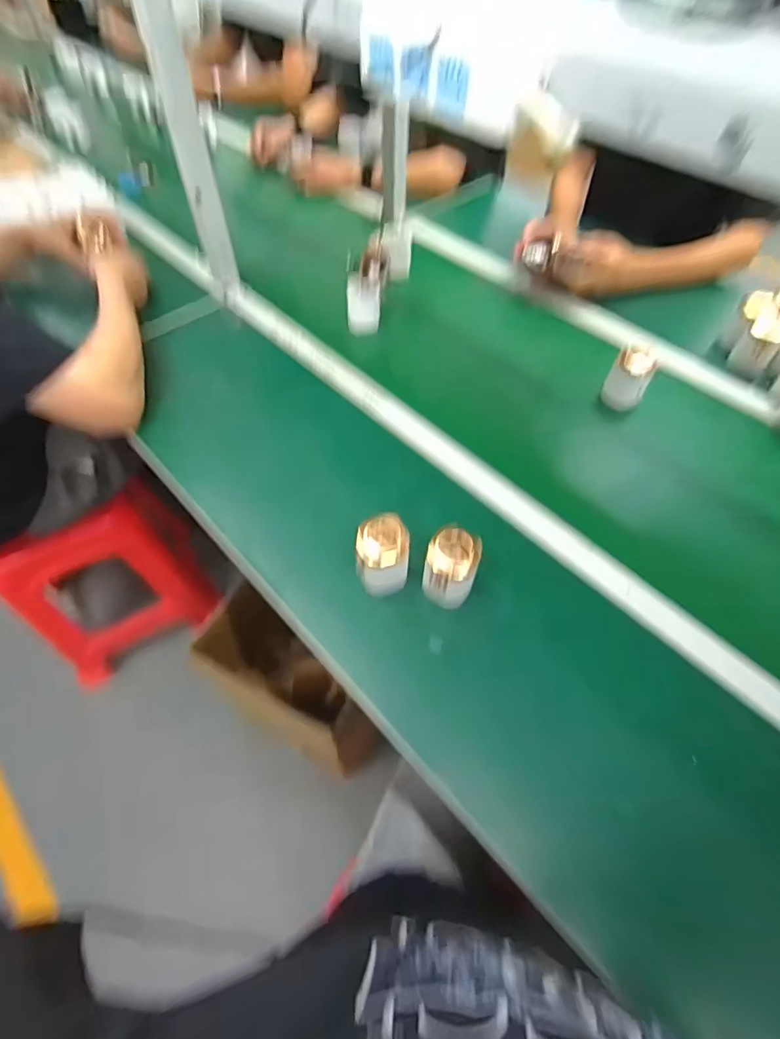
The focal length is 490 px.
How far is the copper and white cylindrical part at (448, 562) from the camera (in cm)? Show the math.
Opposite edges: (463, 528), (440, 606)
Physical size ≈ 9.2 cm
Size in the image = sqrt((463 - 440)^2 + (606 - 528)^2) = 81 px
Depth = focal length * physical size / size in the image = 490 * 9.2 / 81 = 55.7 cm
